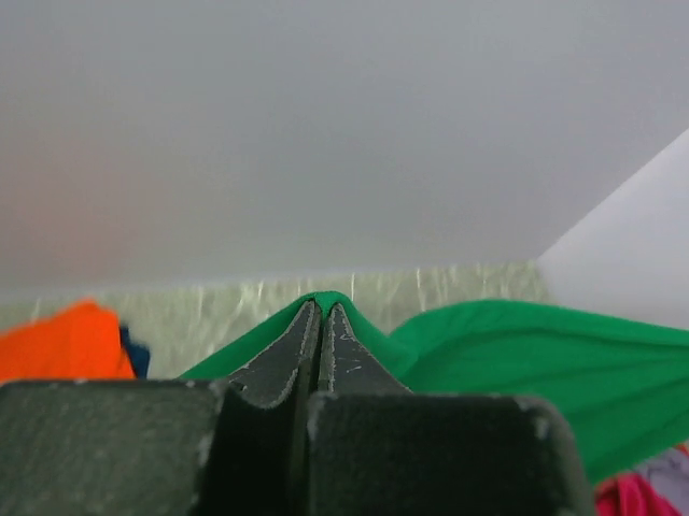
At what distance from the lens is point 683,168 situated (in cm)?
73.9

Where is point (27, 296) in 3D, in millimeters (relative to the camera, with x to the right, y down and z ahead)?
(-463, 52, 611)

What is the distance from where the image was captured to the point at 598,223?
2.911 ft

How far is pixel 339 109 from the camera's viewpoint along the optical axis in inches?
19.36

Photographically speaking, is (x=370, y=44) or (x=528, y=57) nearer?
(x=370, y=44)

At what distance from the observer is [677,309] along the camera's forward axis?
760 millimetres

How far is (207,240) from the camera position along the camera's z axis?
628mm

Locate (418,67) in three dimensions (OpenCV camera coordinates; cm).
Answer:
(8.4, -21.7, 47.0)

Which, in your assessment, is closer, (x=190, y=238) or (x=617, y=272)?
(x=190, y=238)

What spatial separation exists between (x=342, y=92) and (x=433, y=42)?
110 mm

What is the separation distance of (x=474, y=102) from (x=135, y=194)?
0.443 meters

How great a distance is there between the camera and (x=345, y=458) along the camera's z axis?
0.099 ft

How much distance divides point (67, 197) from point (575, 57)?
2.105ft

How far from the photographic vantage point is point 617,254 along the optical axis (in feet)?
2.807

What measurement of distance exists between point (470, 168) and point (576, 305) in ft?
1.648

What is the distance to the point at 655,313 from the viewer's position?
796mm

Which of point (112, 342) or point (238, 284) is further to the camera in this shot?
point (238, 284)

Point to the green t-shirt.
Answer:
[538, 356]
